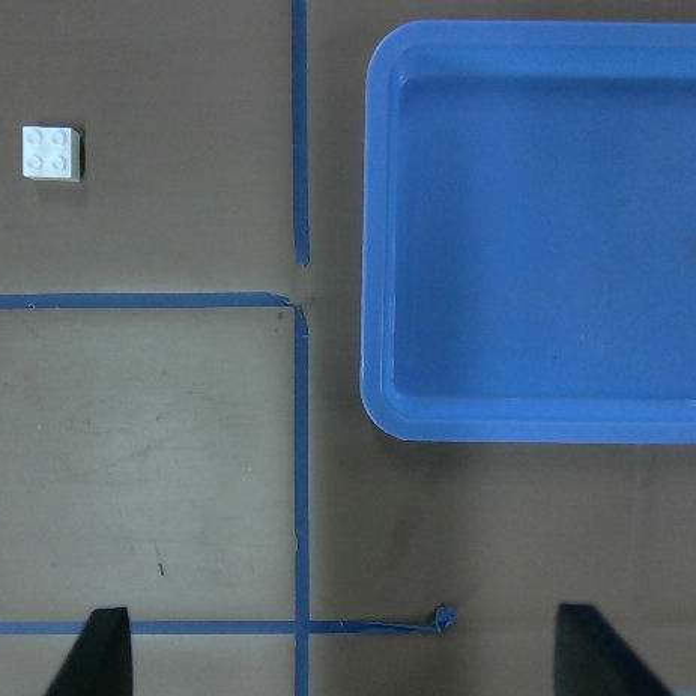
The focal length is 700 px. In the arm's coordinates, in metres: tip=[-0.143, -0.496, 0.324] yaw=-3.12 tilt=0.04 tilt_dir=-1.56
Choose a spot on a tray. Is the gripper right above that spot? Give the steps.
Tray: at (567, 262)
Going straight down, the gripper lands at: (314, 408)
Error right in the image ≈ 0.174 m
Error up in the image ≈ 0.097 m
Image right, in the arm's axes = (cos(yaw), sin(yaw)) = (cos(-3.12), sin(-3.12)) = (-1.000, -0.022)
Image up, in the arm's axes = (-sin(yaw), cos(yaw)) = (0.022, -1.000)
Move = error right · image right + error up · image up = 0.174 · (-1.000, -0.022) + 0.097 · (0.022, -1.000) = (-0.172, -0.101) m
Target = tip + move = (-0.143, -0.496) + (-0.172, -0.101) = (-0.315, -0.597) m
Distance to move = √((-0.172)² + (-0.101)²) = 0.199 m
Lined up (within 0.02 m)? 0.199 ≥ 0.02, so no
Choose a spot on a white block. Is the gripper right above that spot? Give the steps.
White block: at (50, 149)
Going straight down, the gripper lands at: (314, 408)
Error right in the image ≈ -0.169 m
Error up in the image ≈ 0.178 m
Image right, in the arm's axes = (cos(yaw), sin(yaw)) = (cos(-3.12), sin(-3.12)) = (-1.000, -0.022)
Image up, in the arm's axes = (-sin(yaw), cos(yaw)) = (0.022, -1.000)
Move = error right · image right + error up · image up = -0.169 · (-1.000, -0.022) + 0.178 · (0.022, -1.000) = (0.173, -0.174) m
Target = tip + move = (-0.143, -0.496) + (0.173, -0.174) = (0.030, -0.670) m
Distance to move = √(0.173² + (-0.174)²) = 0.245 m
Lined up (within 0.02 m)? 0.245 ≥ 0.02, so no
